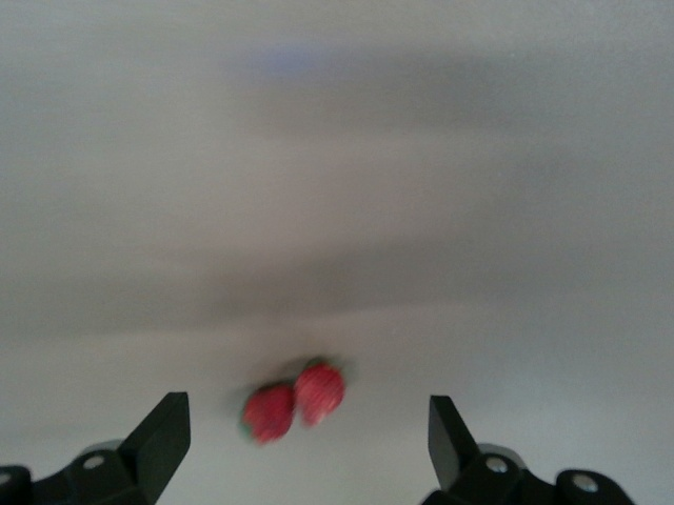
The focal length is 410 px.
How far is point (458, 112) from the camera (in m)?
0.19
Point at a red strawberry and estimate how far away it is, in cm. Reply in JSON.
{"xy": [319, 384], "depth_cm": 23.7}
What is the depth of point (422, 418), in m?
0.29
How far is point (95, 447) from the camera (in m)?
0.27
